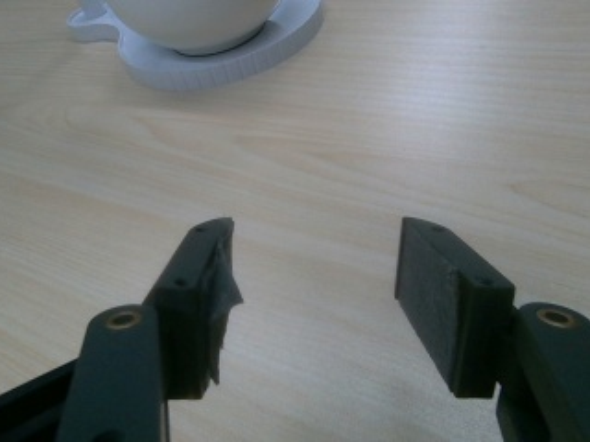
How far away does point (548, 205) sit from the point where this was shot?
Approx. 178 millimeters

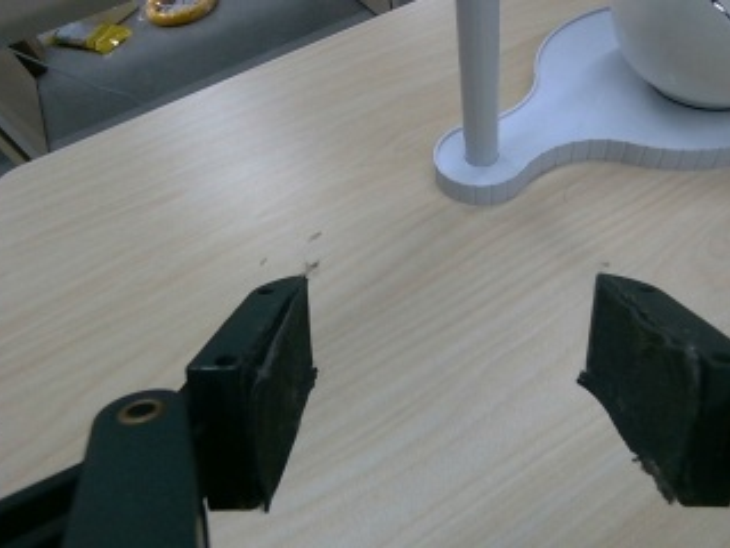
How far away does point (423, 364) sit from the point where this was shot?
Approx. 241 millimeters

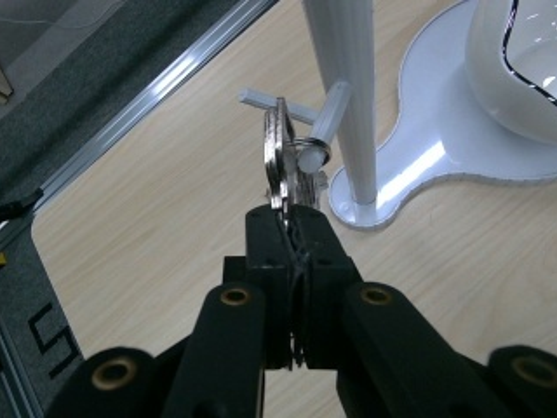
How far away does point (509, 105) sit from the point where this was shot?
Approx. 252 millimeters

